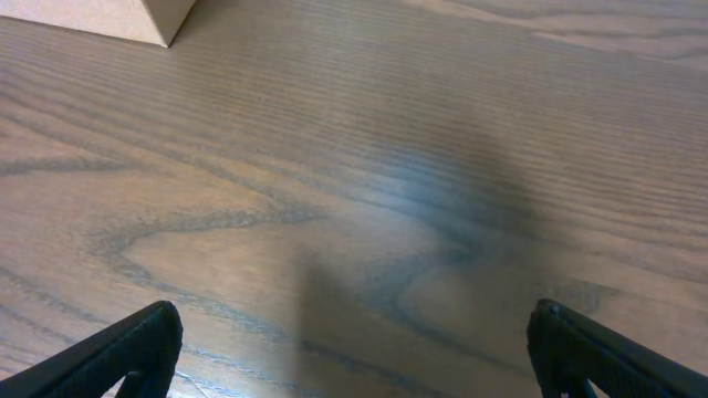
(1) Relative to the gripper's current aim, how far over and up or down is the box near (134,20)?
Options: right: 14 centimeters; down: 8 centimeters | right: 14 centimeters; up: 8 centimeters | left: 14 centimeters; up: 8 centimeters | left: 14 centimeters; down: 8 centimeters
Solution: left: 14 centimeters; up: 8 centimeters
(2) After going 30 centimeters forward, am I still short of the box?
Options: No | Yes
Solution: No
